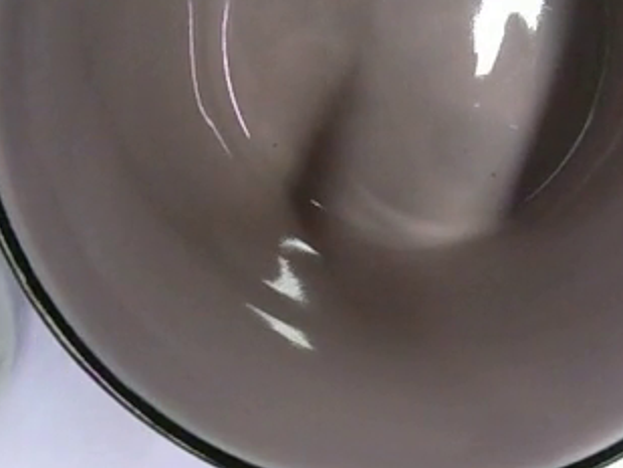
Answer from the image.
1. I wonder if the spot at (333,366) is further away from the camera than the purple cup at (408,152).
no
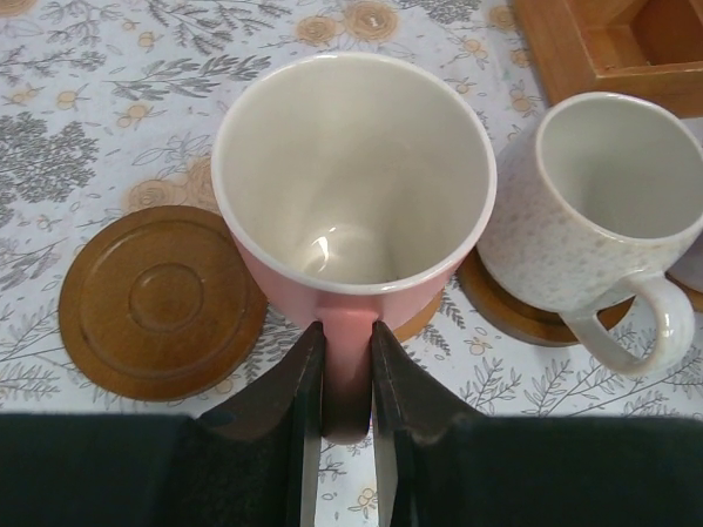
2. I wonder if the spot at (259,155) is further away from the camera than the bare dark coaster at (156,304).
no
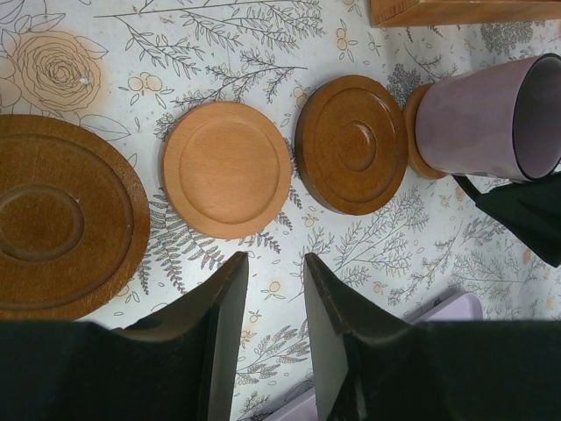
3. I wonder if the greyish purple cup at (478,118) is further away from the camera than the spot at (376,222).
no
